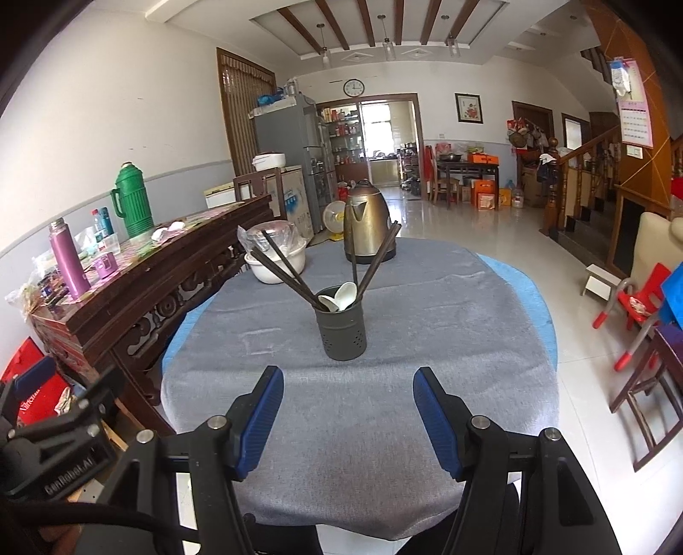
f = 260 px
please estimate depth for the point at (426, 106)
A rough figure will do.
3.5m.
Is there a grey tablecloth in view? Return a boolean.
True
